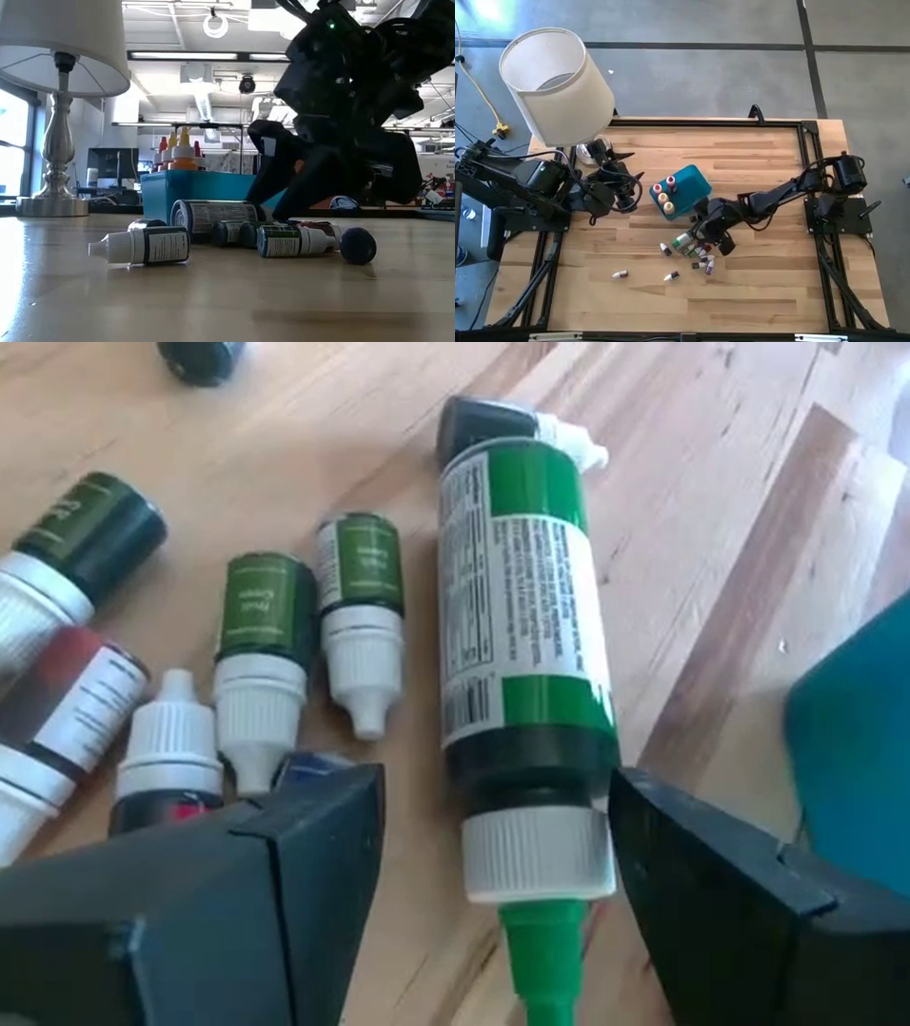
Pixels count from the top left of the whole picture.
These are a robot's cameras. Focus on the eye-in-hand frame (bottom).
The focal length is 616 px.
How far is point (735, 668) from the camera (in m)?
0.168
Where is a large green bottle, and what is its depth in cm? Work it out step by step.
Pixel: (525, 668)
Edges: (442, 715), (611, 707)
Span in pixels = √((611 − 442)² + (715 − 707)²) = 169 px
Physical span ≈ 3.2 cm
Distance = focal length × physical span / span in pixels = 616 × 3.2 / 169 = 11.7 cm
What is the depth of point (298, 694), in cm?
11.6
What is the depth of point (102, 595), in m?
0.118
